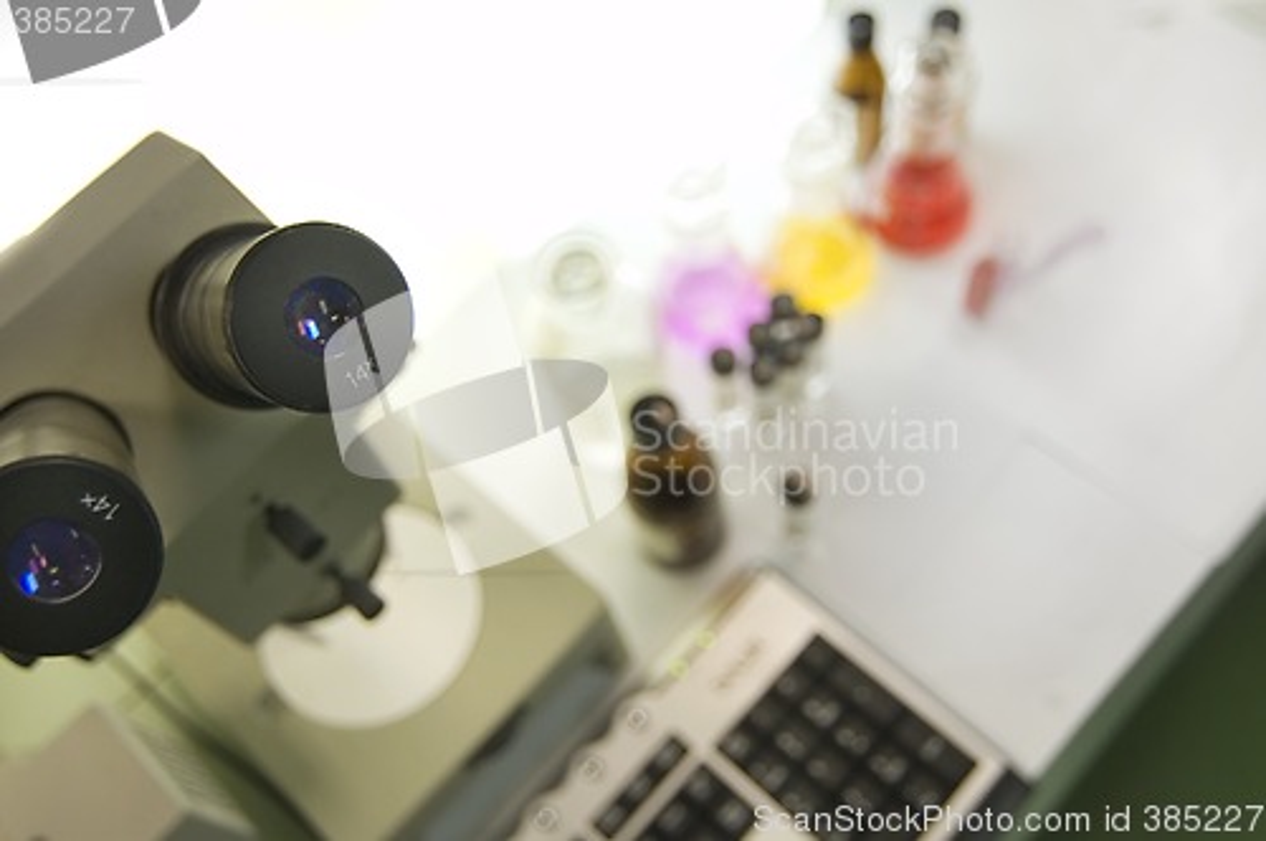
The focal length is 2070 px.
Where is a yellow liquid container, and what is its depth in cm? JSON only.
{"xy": [821, 262], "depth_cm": 129.1}
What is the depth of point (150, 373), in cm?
93.7
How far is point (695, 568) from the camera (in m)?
1.221
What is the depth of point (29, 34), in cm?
108.3
